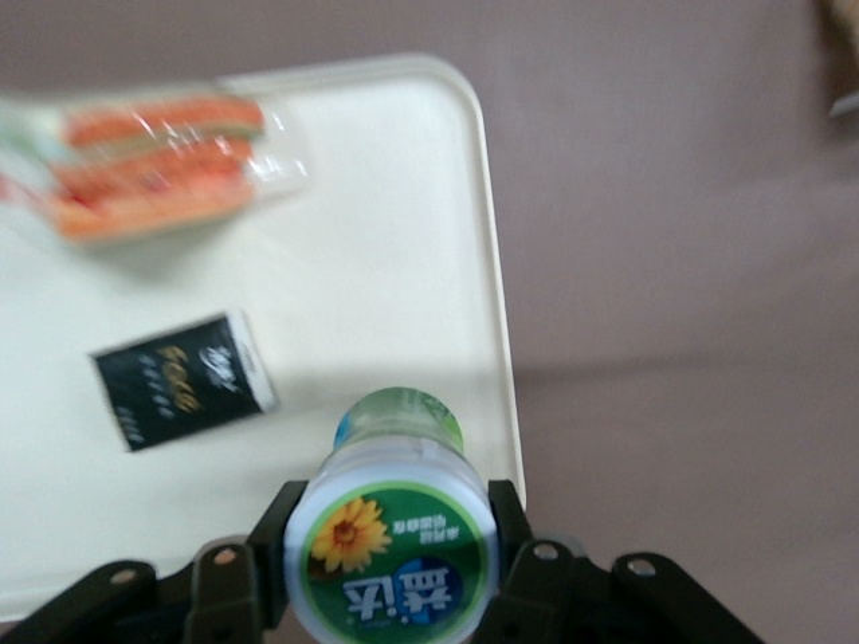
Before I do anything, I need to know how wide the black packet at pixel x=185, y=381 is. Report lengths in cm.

~5.0 centimetres

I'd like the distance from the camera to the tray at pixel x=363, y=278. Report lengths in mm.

~277 millimetres

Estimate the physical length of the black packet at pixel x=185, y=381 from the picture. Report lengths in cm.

~7.2 centimetres

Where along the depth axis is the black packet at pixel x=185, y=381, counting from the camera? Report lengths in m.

~0.252 metres

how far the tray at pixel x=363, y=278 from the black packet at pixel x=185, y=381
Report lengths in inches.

~4.0 inches

